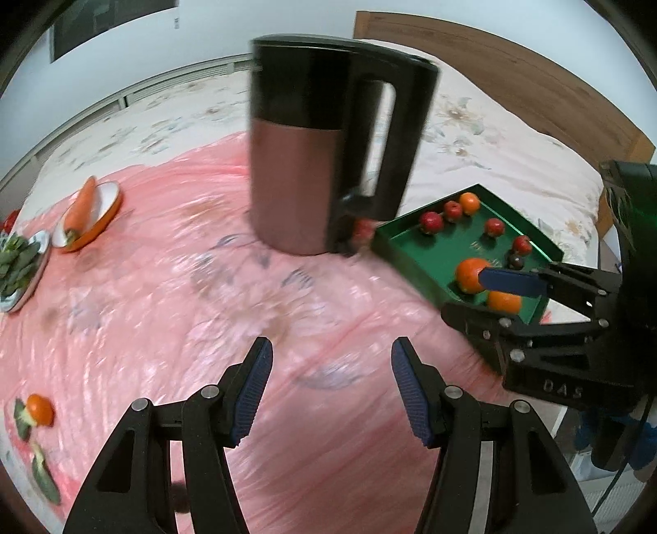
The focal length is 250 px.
Q1. Does the gap between the lens and pixel 119,298 exceed 10 cm? True or false?
A1. true

Q2. what depth is pixel 478,302 at
A rough figure will do.
A2. about 26 cm

Q3. From this vantage point, how far off is pixel 472,251? A rough figure will do.
A3. about 32 cm

Q4. Say how much deeper pixel 518,218 sits than pixel 306,186. A rough figure will do.
A4. about 14 cm

Q5. Distance of pixel 302,151 from the lens? A rough figure will do.
A5. about 20 cm

